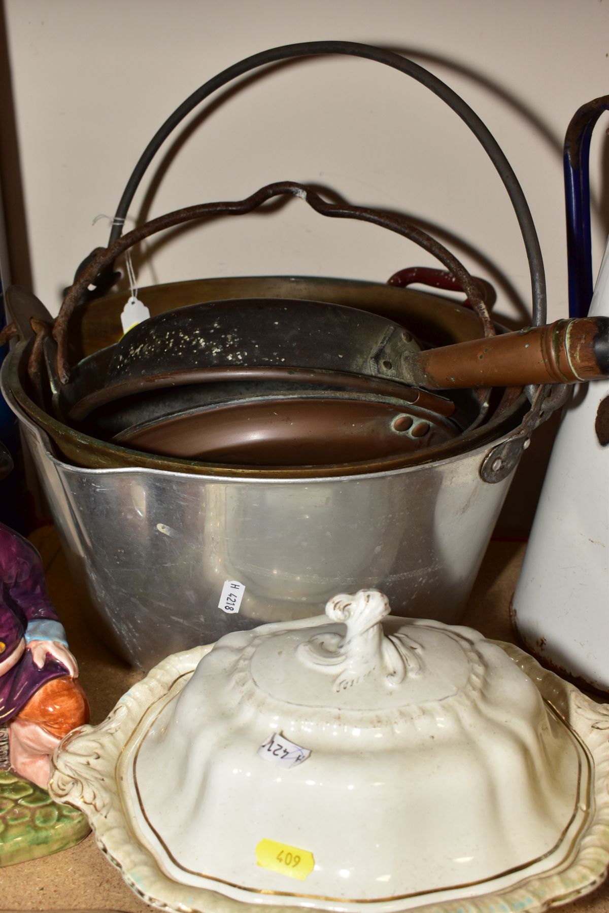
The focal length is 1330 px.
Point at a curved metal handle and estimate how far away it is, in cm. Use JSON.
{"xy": [399, 67], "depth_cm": 78.5}
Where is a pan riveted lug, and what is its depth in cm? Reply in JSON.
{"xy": [522, 436], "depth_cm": 73.4}
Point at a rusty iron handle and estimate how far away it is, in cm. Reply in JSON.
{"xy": [250, 206], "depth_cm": 85.3}
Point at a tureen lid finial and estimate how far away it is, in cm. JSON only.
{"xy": [362, 643], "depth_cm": 61.7}
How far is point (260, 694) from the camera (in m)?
0.621
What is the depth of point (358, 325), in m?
0.778
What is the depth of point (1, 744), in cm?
72.8
